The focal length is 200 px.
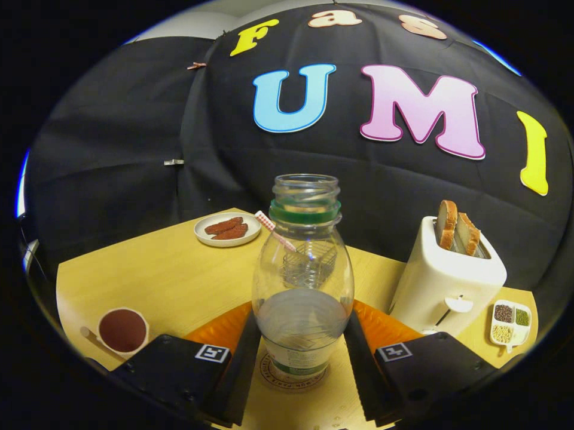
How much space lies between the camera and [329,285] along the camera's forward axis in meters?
0.088

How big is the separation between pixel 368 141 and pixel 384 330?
487 mm

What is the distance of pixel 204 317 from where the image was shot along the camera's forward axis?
249 millimetres

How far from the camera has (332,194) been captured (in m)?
0.087

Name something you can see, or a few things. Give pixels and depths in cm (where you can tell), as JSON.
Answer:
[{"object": "clear glossy plastic bottle", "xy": [303, 280]}, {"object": "glossy white plastic toaster", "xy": [446, 280], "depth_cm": 13.2}, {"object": "pale wood-grain tabletop", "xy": [167, 277], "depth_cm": 34.6}]

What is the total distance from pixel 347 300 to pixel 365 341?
0.029 meters

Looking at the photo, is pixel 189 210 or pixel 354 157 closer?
pixel 354 157

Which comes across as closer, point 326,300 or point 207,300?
point 326,300

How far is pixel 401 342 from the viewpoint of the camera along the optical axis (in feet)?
0.216

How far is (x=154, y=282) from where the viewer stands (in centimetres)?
32.2

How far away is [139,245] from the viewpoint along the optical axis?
486mm

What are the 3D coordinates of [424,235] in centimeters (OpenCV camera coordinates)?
(18.1, 2.9, 21.2)

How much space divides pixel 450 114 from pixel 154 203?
1209 mm

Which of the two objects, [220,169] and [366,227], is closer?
[366,227]

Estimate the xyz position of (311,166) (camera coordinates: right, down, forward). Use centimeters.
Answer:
(7.1, -16.5, 55.6)

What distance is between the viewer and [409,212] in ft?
1.402

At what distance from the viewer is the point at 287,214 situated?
0.087 metres

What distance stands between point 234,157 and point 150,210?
53.6 centimetres
